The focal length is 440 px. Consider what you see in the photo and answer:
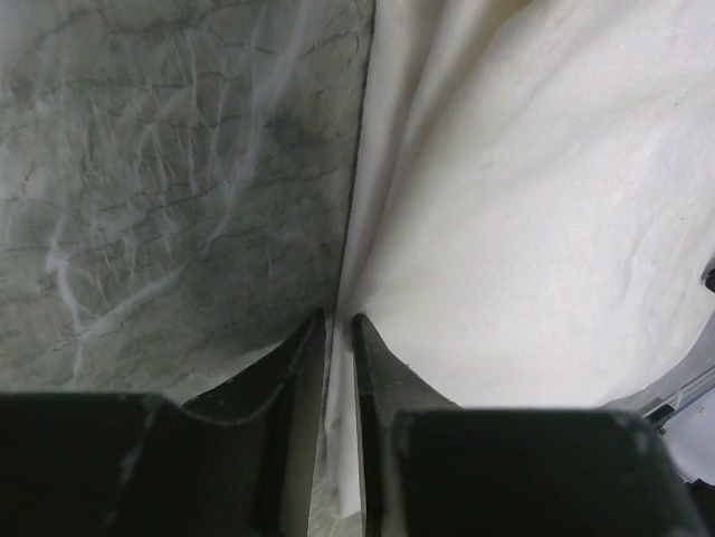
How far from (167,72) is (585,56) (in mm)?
111

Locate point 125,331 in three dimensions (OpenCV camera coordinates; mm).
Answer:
(-62, 16, 118)

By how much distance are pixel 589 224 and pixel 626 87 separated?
0.05 m

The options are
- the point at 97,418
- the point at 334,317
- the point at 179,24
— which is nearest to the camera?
the point at 97,418

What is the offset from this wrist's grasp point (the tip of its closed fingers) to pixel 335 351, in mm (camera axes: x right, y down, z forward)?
(-2, 12, 15)

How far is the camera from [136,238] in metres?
0.11

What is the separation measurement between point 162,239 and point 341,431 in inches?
4.73

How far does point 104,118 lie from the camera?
0.09 meters

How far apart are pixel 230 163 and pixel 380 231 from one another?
0.05 m

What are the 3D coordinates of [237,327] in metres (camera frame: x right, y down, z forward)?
(-0.037, 0.017, 0.136)

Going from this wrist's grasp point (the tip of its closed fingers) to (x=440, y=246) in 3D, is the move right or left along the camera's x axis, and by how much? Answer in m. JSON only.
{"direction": "right", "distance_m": 0.034}

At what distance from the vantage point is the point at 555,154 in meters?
0.14

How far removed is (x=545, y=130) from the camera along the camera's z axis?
0.13 metres

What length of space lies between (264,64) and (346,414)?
5.46 inches

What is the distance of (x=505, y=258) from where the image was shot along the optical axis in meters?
0.16

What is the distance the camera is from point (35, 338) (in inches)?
4.19

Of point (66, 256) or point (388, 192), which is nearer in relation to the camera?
point (66, 256)

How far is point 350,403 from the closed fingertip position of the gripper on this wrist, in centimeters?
4.9

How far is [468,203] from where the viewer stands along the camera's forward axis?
0.14 meters

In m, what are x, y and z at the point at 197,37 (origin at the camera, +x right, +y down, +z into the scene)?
(-0.033, -0.048, 0.089)

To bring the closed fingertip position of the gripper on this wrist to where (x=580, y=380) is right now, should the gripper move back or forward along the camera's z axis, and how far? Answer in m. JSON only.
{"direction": "forward", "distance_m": 0.077}

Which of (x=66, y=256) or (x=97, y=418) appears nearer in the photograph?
(x=97, y=418)

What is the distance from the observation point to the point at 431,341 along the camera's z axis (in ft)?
0.57

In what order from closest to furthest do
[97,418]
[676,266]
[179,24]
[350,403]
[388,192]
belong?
[97,418] < [179,24] < [388,192] < [350,403] < [676,266]

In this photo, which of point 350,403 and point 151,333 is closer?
point 151,333

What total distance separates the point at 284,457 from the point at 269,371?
0.02 metres

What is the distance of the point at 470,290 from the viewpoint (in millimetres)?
162
